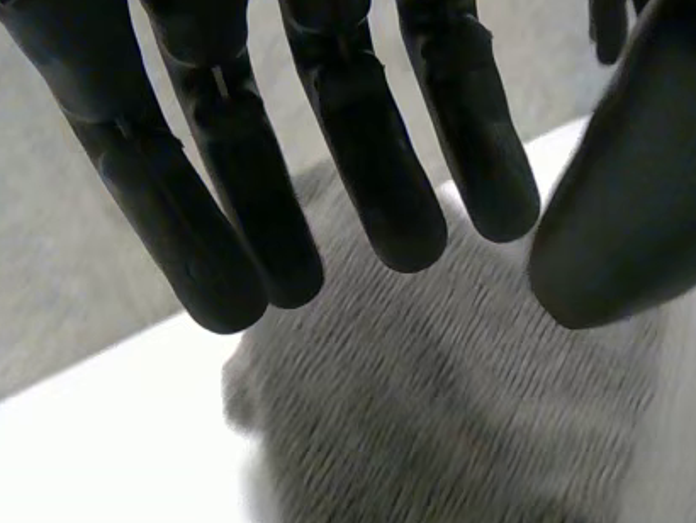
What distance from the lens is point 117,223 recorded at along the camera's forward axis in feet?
2.184

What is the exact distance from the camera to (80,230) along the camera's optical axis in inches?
25.63

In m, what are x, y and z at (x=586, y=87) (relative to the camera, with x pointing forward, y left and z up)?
(0.941, -0.339, 0.247)

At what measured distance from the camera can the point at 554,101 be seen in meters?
0.913

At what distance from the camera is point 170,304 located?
693 millimetres

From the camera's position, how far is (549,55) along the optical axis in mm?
903

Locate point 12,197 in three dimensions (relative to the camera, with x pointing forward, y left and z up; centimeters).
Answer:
(62.3, 29.4, 5.4)

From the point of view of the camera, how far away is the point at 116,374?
0.535 meters

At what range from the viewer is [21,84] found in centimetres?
62.1

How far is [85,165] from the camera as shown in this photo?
25.57 inches

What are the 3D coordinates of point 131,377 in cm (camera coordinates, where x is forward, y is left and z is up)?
(51.8, 16.4, -8.9)

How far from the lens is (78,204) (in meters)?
0.649
